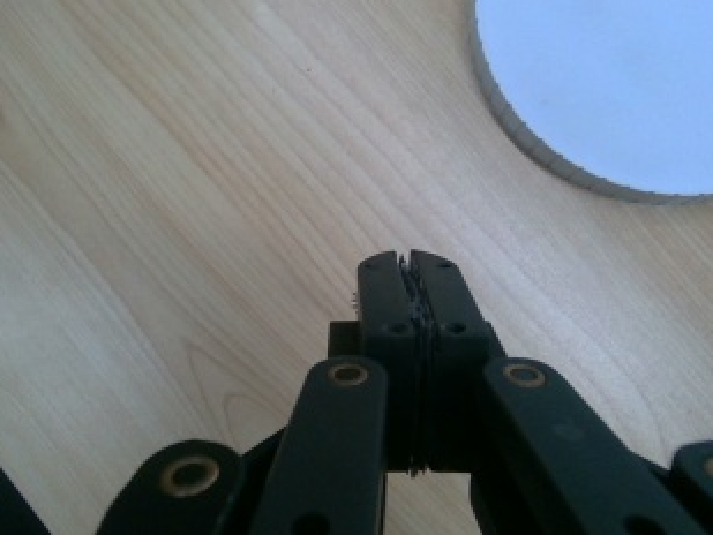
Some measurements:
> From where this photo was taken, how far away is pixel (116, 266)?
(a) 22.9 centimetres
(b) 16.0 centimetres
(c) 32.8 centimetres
(a)
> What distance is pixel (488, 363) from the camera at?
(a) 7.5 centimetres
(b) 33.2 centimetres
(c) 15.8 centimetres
(a)
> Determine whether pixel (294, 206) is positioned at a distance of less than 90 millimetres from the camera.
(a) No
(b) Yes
(a)
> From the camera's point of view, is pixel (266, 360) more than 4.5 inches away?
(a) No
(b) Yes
(b)
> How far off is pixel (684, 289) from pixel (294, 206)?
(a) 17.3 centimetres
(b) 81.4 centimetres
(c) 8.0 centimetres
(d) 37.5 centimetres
(a)
